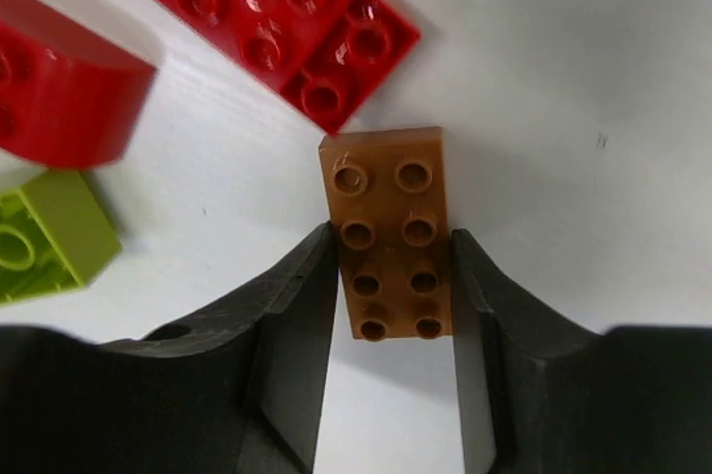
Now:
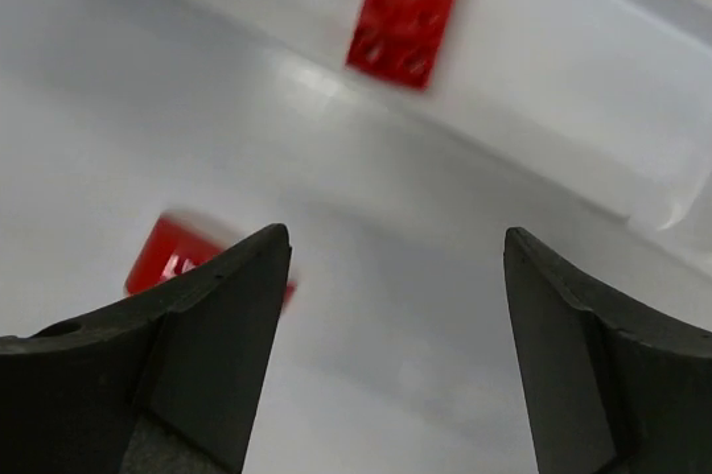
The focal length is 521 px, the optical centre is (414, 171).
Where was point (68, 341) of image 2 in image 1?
on the gripper
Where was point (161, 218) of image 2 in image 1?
out of view
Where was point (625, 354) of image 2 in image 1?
on the gripper
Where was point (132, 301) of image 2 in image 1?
on the gripper
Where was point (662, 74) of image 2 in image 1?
out of view
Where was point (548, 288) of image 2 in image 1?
on the gripper
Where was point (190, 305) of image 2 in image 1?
on the gripper
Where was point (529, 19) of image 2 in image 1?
out of view
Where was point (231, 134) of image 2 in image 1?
out of view
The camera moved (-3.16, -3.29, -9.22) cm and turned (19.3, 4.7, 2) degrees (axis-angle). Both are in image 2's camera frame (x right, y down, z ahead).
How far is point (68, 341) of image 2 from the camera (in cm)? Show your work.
Match in image 1: it moves with the camera, so can't triangulate
Depth by eye ~ 6.7 cm
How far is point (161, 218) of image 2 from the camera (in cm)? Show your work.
Match in image 1: out of view, so can't triangulate
Depth by eye ~ 21.3 cm
